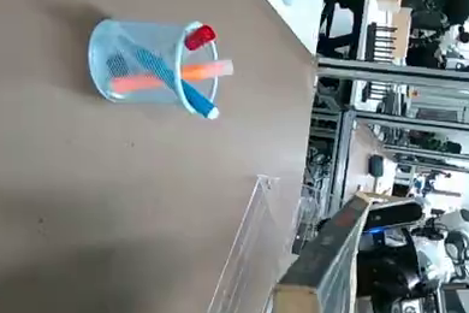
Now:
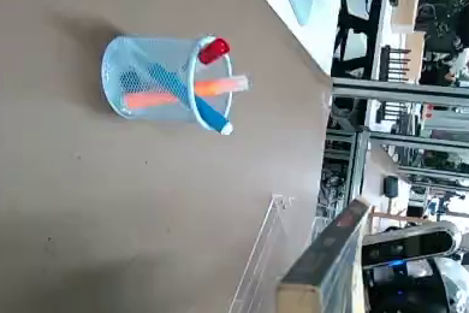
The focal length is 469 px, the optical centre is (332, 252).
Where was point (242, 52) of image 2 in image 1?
[227, 33]
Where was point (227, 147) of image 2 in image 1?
[213, 130]
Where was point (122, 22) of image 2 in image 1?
[107, 5]
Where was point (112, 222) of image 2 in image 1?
[101, 204]
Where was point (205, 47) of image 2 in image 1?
[191, 33]
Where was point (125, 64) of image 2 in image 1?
[112, 48]
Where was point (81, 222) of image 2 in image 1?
[70, 205]
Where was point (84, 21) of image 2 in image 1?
[70, 5]
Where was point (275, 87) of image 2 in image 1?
[261, 67]
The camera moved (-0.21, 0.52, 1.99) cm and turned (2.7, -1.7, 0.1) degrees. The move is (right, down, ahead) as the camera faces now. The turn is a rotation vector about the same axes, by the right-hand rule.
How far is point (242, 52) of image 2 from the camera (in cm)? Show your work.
In image 1: (227, 33)
Lens distortion: small
Corrected for the turn = (227, 33) rotated by (-2.7, 1.7, -0.1) degrees = (243, 61)
Parallax in y = 61 - 52 = 9 px, too small to triangulate
Depth ≈ 72.6 cm
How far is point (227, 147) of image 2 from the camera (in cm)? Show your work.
In image 1: (213, 130)
Lens distortion: small
Corrected for the turn = (213, 130) rotated by (-2.7, 1.7, -0.1) degrees = (229, 154)
Parallax in y = 154 - 147 = 7 px, too small to triangulate
Depth ≈ 73.1 cm
